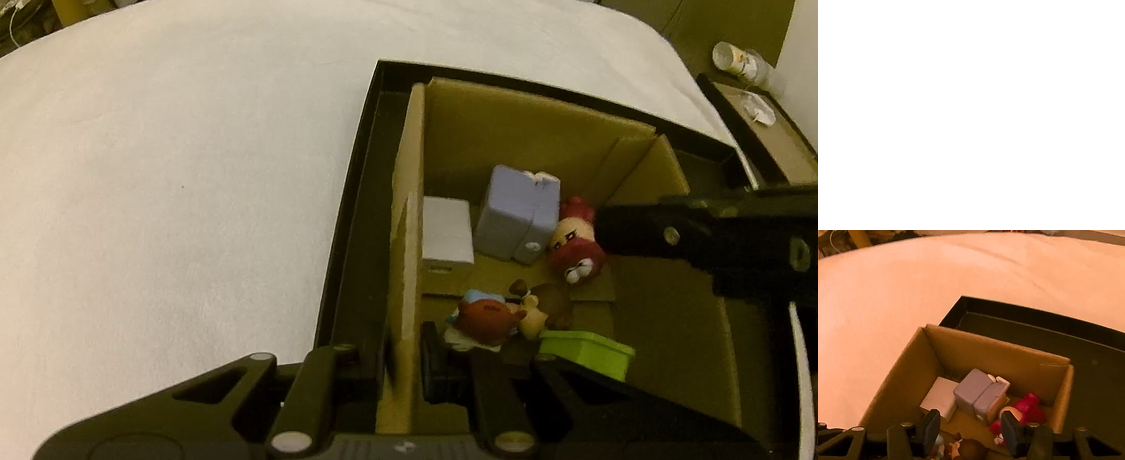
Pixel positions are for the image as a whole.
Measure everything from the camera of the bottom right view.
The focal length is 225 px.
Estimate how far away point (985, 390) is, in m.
0.235
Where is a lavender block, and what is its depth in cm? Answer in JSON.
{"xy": [979, 394], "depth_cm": 23.3}
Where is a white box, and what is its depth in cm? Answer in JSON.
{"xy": [940, 400], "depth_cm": 25.8}
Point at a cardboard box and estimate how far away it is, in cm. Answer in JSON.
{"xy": [910, 373], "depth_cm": 23.5}
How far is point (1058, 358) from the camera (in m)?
0.182
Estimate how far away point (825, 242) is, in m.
1.189
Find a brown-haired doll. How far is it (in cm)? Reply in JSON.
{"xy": [970, 455], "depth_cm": 20.4}
